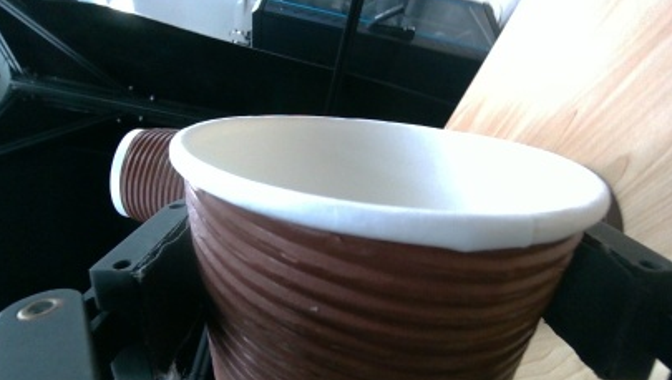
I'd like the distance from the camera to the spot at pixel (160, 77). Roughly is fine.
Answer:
56 inches
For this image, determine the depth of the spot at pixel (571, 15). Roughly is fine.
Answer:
12 inches
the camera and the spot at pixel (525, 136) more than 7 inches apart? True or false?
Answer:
true
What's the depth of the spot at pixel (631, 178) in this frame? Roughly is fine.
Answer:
9 inches
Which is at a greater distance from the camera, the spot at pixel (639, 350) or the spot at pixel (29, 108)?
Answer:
the spot at pixel (29, 108)
